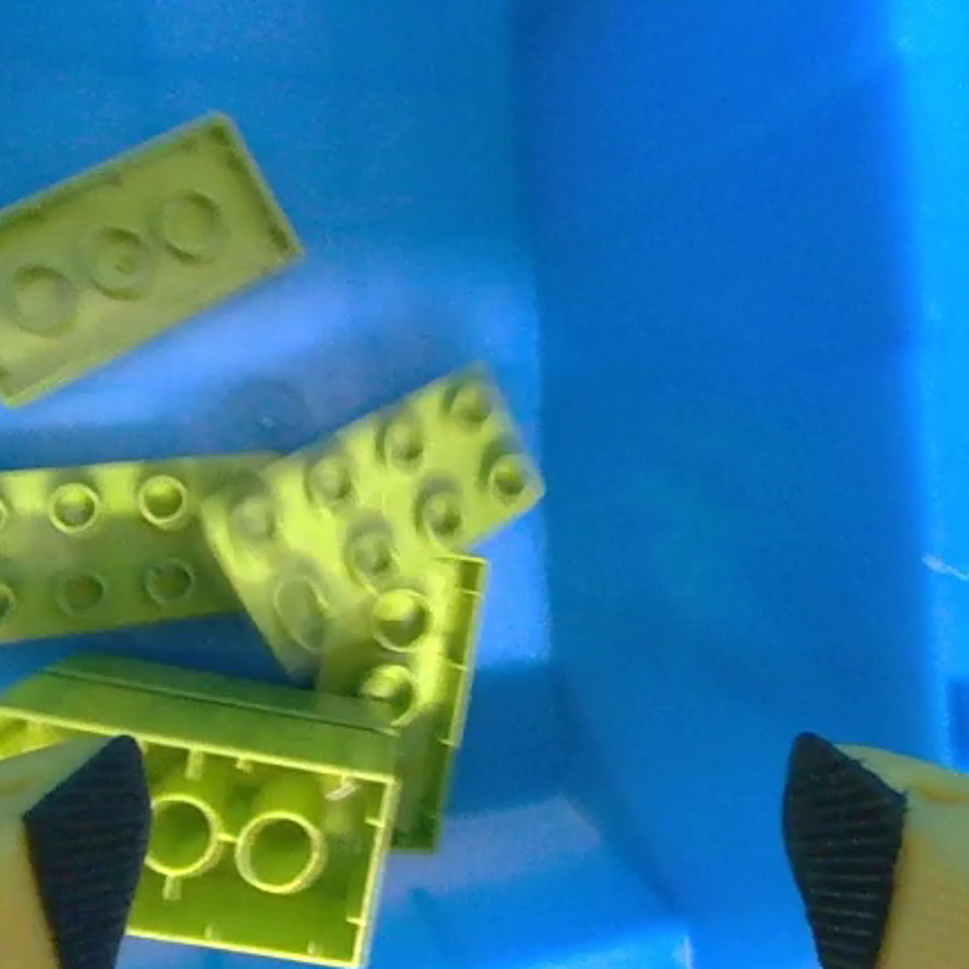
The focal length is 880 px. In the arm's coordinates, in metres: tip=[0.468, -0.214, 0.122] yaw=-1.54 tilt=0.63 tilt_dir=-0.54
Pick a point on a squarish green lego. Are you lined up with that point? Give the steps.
Squarish green lego: pixel (412, 664)
Where the gripper would land if lowered vertically: (321, 665)
Error right in the picture: about 0.017 m
Error up in the picture: about -0.001 m
Picture right, in the arm's axes = (cos(yaw), sin(yaw)) = (cos(-1.54), sin(-1.54)) = (0.031, -1.000)
Picture up, in the arm's axes = (-sin(yaw), cos(yaw)) = (1.000, 0.031)
Move = error right * picture right + error up * picture up = 0.017 * (0.031, -1.000) + (-0.001) * (1.000, 0.031) = (0.000, -0.017) m
Target = tip + move = (0.468, -0.214) + (0.000, -0.017) = (0.468, -0.231) m
Length of the move = sqrt(0.000^2 + (-0.017)^2) = 0.017 m
Lined up (within 0.02 m)? 0.017 < 0.02, so yes
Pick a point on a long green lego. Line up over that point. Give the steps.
Long green lego: pixel (66, 277)
Where the gripper would land if lowered vertically: (321, 665)
Error right in the picture: about -0.047 m
Error up in the picture: about 0.072 m
Picture right, in the arm's axes = (cos(yaw), sin(yaw)) = (cos(-1.54), sin(-1.54)) = (0.031, -1.000)
Picture up, in the arm's axes = (-sin(yaw), cos(yaw)) = (1.000, 0.031)
Move = error right * picture right + error up * picture up = -0.047 * (0.031, -1.000) + 0.072 * (1.000, 0.031) = (0.071, 0.049) m
Target = tip + move = (0.468, -0.214) + (0.071, 0.049) = (0.539, -0.165) m
Length of the move = sqrt(0.071^2 + 0.049^2) = 0.086 m
Lined up before moving (within 0.02 m)? 0.086 >= 0.02, so no
